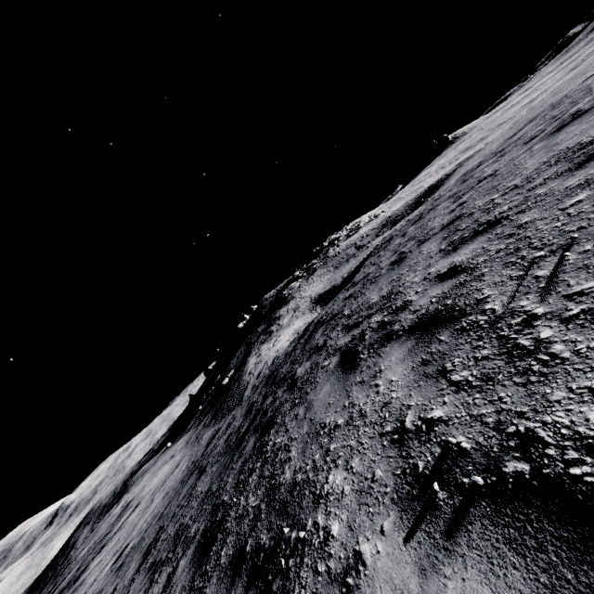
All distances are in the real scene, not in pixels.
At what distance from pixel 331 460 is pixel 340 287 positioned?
67.2ft

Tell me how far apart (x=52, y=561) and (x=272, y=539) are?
9667 cm

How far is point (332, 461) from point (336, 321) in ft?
18.3

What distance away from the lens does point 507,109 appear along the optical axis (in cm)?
5166

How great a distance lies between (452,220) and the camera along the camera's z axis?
6.59 metres

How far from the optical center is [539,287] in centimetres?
234

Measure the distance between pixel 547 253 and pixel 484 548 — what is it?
8.03 ft

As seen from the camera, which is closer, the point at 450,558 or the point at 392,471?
the point at 450,558

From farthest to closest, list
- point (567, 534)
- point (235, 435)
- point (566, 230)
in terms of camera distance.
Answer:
1. point (235, 435)
2. point (566, 230)
3. point (567, 534)

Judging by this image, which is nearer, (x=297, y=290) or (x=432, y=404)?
(x=432, y=404)

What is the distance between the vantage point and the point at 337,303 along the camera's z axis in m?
10.8

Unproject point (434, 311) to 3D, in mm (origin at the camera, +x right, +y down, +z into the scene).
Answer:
(1640, 171, 3533)

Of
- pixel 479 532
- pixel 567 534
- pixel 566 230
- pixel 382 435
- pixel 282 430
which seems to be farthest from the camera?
pixel 282 430

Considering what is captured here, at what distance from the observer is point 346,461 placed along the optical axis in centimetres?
253

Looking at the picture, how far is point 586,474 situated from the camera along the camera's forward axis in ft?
3.88

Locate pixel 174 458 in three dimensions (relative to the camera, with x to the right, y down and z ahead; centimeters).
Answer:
(-789, 1039, 1905)

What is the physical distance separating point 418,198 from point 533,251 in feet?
88.1

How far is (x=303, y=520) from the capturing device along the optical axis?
240 cm

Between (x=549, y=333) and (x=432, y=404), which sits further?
(x=432, y=404)

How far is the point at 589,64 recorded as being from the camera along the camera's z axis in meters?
10.5

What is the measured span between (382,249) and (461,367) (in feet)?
35.5

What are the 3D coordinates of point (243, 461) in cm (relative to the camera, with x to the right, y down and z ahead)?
(-98, 303, 547)

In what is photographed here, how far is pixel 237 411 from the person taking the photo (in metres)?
12.5
